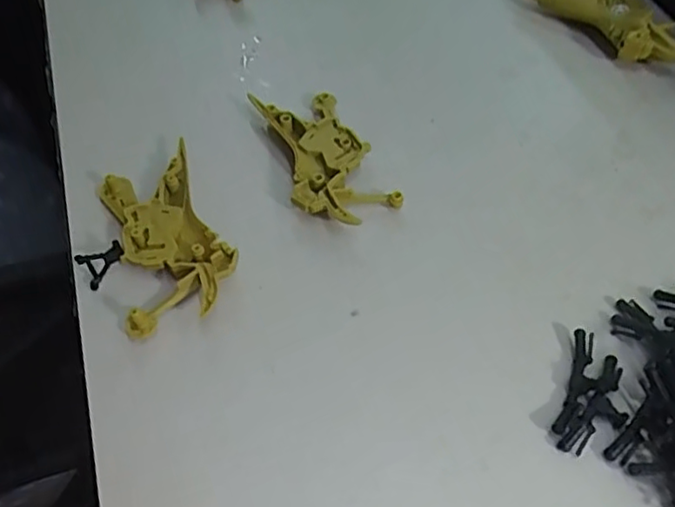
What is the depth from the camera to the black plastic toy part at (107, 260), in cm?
28.8
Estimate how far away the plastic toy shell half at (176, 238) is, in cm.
29.7
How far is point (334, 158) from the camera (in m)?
0.327
